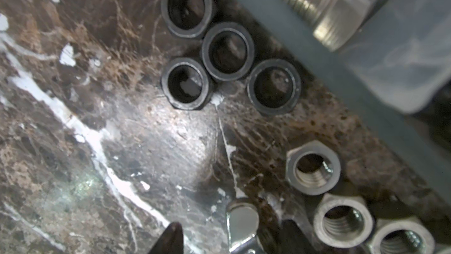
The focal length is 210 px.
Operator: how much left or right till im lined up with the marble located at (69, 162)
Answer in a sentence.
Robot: The lateral shift required before the jaws line up with the marble located at (69, 162) is 9.0 centimetres to the left.
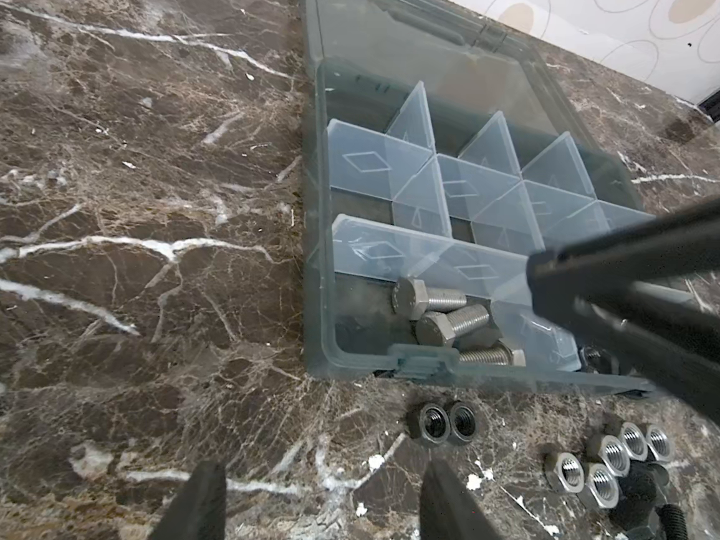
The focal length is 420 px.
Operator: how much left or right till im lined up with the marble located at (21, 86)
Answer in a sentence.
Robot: The lateral shift required before the jaws line up with the marble located at (21, 86) is 17.6 centimetres to the left.
